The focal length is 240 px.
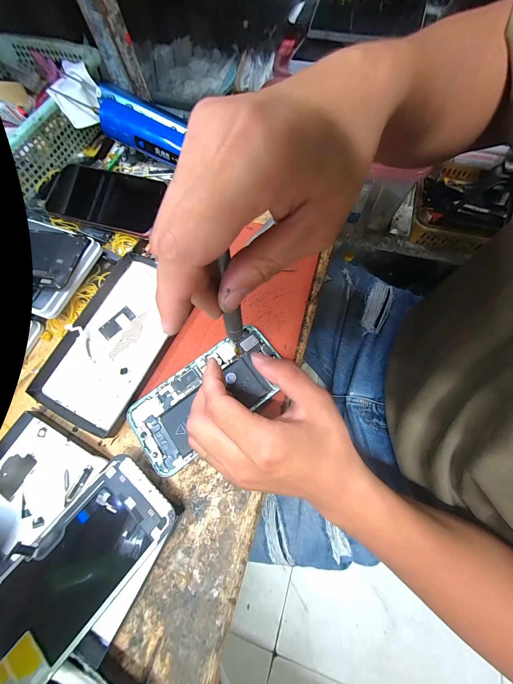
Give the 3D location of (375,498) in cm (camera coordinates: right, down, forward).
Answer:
(8.9, 11.7, 18.3)

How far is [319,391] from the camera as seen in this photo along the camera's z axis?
18.6 cm

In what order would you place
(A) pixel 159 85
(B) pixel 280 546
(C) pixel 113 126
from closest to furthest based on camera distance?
(C) pixel 113 126, (B) pixel 280 546, (A) pixel 159 85

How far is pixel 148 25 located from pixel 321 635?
164.5cm

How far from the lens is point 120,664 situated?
176mm

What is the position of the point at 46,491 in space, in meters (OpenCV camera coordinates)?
(-0.185, 0.132, 0.216)

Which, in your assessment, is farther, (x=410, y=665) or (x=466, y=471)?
(x=410, y=665)

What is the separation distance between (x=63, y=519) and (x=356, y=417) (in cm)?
34.7

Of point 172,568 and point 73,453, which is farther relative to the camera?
point 73,453

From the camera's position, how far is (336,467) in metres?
0.177

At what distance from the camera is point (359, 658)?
661 mm

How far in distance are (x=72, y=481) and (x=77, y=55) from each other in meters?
0.537

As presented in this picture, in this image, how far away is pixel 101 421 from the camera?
0.233 metres

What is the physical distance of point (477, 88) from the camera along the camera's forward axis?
185mm

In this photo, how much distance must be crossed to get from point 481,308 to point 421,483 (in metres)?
0.210

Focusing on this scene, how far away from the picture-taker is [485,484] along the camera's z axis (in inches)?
8.44

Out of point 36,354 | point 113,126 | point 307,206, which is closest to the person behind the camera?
point 307,206

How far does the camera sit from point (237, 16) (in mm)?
573

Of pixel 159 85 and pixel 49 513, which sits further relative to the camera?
pixel 159 85

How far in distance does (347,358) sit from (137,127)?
423mm

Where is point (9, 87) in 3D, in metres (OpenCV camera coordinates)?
(-0.319, -0.328, 0.316)

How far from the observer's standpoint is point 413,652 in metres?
0.628

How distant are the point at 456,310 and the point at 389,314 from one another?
0.431 ft
